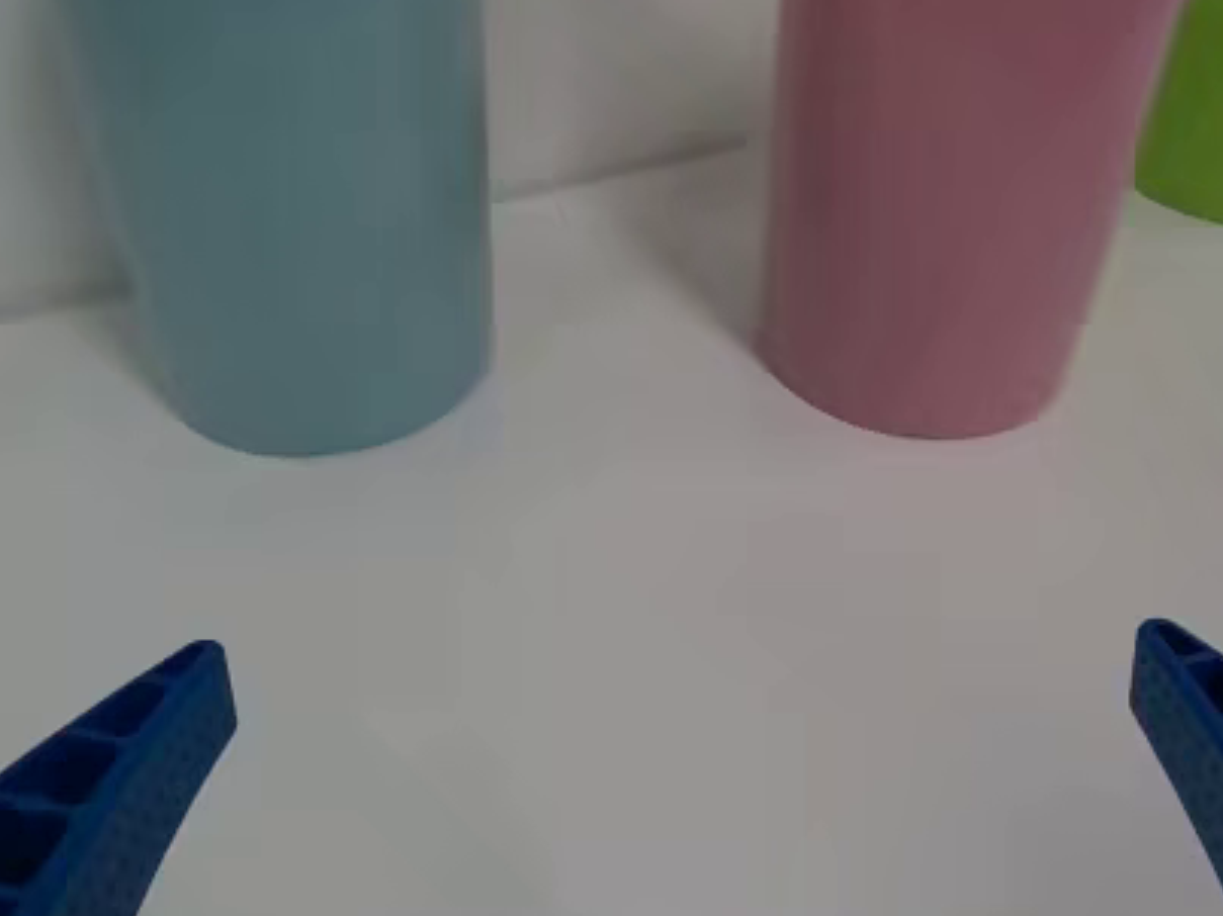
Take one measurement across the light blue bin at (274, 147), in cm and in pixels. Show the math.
Real size ≈ 15.0 cm
Edge pixels: (76, 136), (486, 122)
Apparent size = √((486 - 76)² + (136 - 122)²) = 410 px
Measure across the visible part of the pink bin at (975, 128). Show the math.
Real size ≈ 14.0 cm
Edge pixels: (775, 117), (1135, 142)
Apparent size = √((1135 - 775)² + (142 - 117)²) = 361 px
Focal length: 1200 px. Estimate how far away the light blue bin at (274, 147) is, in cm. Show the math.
Depth = focal length × real size / apparent size = 1200 × 15.0 / 410 = 43.9 cm
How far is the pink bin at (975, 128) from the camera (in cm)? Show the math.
Depth = focal length × real size / apparent size = 1200 × 14.0 / 361 = 46.5 cm
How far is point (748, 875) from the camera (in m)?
0.342
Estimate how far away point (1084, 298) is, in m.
0.510
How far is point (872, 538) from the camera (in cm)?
46.4
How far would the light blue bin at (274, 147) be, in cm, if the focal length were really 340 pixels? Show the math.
Depth = focal length × real size / apparent size = 340 × 15.0 / 410 = 12.4 cm
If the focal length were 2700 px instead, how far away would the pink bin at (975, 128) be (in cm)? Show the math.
Depth = focal length × real size / apparent size = 2700 × 14.0 / 361 = 104.7 cm
